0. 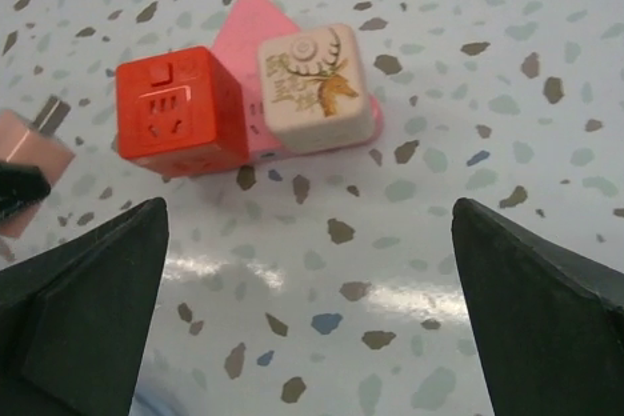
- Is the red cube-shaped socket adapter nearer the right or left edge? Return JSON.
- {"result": "left"}
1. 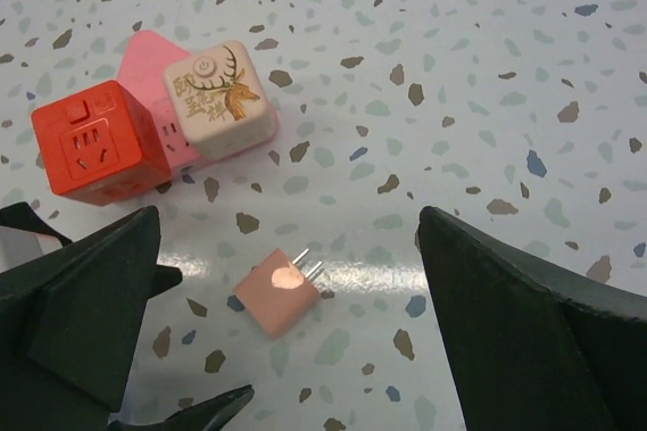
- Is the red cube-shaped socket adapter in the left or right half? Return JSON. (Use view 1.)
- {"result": "left"}
